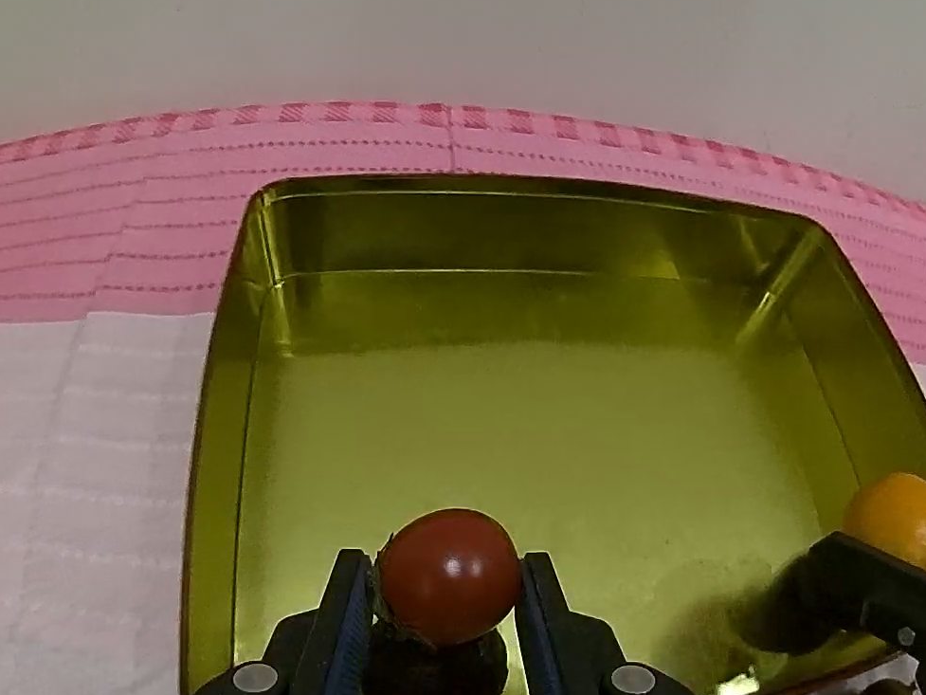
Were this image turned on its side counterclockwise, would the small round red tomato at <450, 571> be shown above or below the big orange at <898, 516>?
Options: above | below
below
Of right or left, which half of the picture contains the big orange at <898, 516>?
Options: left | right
right
